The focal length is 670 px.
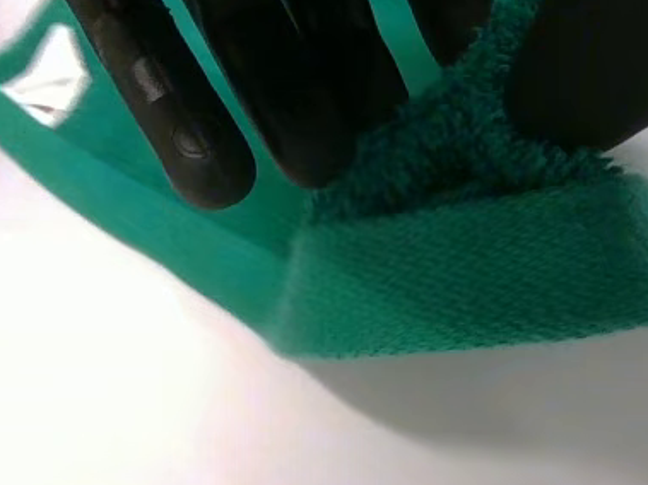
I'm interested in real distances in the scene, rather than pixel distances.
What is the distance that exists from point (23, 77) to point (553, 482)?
300mm

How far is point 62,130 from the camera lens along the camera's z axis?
29.6cm

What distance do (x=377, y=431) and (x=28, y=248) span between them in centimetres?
17.3

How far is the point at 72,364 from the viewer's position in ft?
0.780

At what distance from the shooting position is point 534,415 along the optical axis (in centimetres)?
15.9

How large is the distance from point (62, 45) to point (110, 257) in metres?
0.135

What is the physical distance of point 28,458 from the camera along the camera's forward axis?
0.760ft

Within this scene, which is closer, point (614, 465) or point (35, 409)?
point (614, 465)

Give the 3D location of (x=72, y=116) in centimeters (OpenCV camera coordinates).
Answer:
(-10.8, -5.5, 29.7)

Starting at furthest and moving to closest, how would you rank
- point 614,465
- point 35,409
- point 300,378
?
point 35,409 → point 300,378 → point 614,465

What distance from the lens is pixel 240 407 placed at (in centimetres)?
19.8

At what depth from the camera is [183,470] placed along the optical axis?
0.653 ft

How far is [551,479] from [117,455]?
129 mm

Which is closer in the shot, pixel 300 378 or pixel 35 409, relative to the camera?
pixel 300 378

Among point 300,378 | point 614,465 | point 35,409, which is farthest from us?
point 35,409

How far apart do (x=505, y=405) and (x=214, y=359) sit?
0.090m

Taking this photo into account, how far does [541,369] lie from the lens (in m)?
0.161

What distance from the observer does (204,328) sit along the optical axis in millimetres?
216

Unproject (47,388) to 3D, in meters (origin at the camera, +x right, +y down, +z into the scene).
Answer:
(-0.093, 0.049, 0.240)

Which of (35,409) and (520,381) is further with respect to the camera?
(35,409)

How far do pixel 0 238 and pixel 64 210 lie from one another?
0.035 m

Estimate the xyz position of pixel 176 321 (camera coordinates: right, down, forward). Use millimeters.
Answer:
(-47, 25, 222)

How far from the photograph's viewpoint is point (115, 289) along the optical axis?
24.3 centimetres
